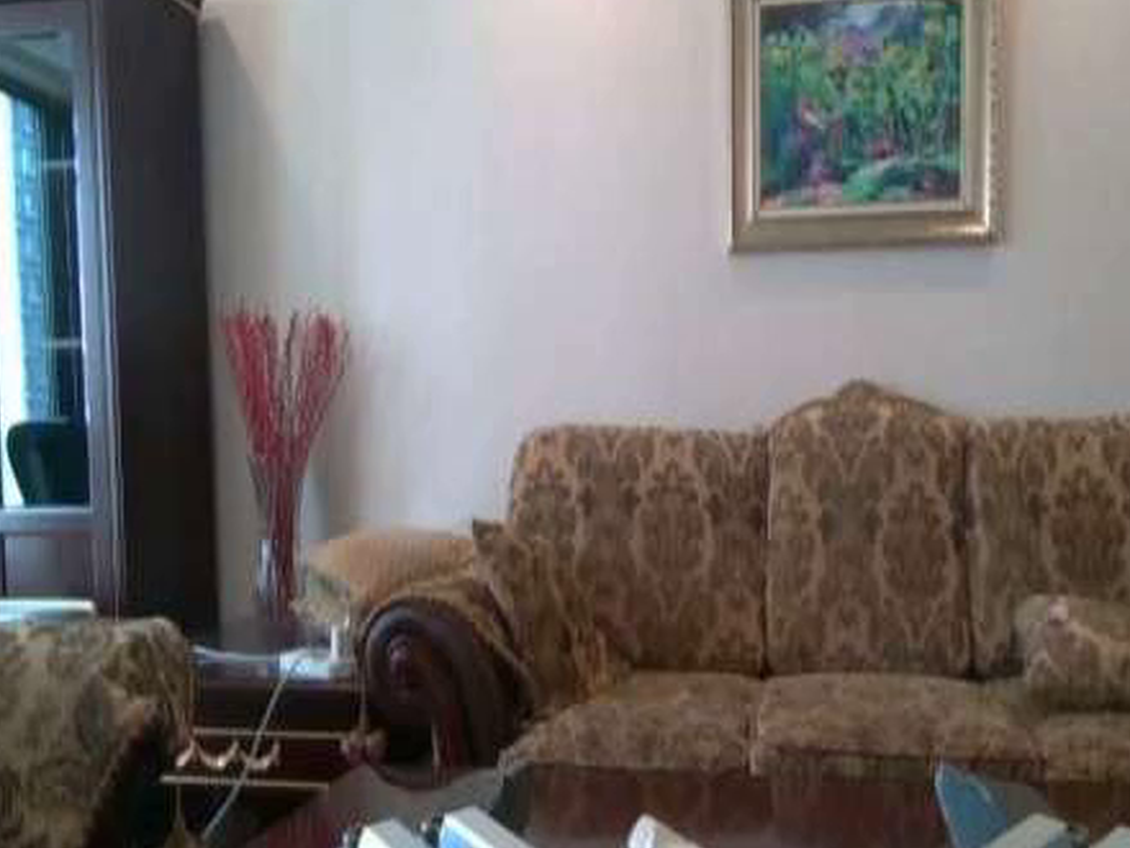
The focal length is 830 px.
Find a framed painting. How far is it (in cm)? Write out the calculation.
Position in the image: (864, 137)
Endpoints: (733, 97), (997, 97)
Size in the image = 997 - 733 = 264 px
True size ≈ 77.0 cm
Depth = focal length · true size / size in the image = 830 · 77.0 / 264 = 242.1 cm
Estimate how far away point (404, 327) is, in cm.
270.6
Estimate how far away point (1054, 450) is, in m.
2.163
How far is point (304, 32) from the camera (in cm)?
271.1
